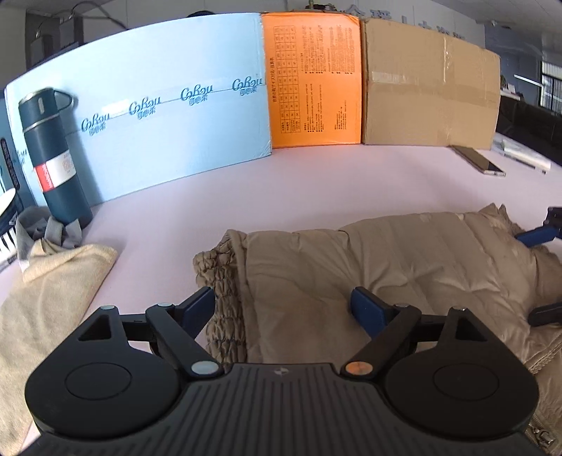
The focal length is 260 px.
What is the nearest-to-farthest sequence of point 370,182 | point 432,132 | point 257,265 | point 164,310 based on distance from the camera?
point 164,310, point 257,265, point 370,182, point 432,132

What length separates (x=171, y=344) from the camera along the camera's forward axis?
0.069 m

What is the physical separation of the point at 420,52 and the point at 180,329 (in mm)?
614

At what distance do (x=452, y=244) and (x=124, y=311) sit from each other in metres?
0.281

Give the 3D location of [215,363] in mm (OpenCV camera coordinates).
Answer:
(-17, 35, 61)

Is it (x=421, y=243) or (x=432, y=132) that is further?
(x=432, y=132)

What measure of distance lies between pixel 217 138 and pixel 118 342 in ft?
1.358

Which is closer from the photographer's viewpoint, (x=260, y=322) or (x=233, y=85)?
(x=260, y=322)

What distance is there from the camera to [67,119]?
0.286m

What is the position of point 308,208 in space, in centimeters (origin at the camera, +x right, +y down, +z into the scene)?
(3.3, -2.5, 32.1)

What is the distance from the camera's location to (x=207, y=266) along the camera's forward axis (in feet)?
0.643

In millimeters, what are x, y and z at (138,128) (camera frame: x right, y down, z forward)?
(-230, -162, 355)

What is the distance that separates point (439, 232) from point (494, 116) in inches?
23.98

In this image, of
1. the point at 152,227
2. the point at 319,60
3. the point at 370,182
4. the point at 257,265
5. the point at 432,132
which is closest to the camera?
the point at 257,265

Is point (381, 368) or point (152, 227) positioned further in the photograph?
point (152, 227)

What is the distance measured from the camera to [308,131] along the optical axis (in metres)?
0.513

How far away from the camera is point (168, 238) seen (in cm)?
28.6

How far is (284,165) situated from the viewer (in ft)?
1.468

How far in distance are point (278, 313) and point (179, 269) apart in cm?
13.5

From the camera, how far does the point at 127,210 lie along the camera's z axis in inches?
13.80

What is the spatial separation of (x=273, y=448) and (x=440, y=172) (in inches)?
19.27

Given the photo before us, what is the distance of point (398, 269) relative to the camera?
0.164 meters

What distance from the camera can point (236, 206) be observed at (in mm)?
336
